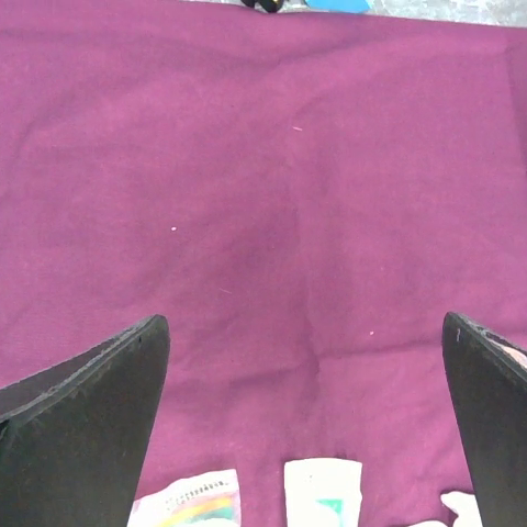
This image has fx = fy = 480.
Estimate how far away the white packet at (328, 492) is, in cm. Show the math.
True size ≈ 5.7 cm
Endpoints: (286, 492), (360, 492)
Apparent size = 360 - 286 = 74 px
Depth = focal length × true size / apparent size = 480 × 5.7 / 74 = 37.0 cm
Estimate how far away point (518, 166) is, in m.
0.450
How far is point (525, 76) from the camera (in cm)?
46.6
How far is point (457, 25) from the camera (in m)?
0.454
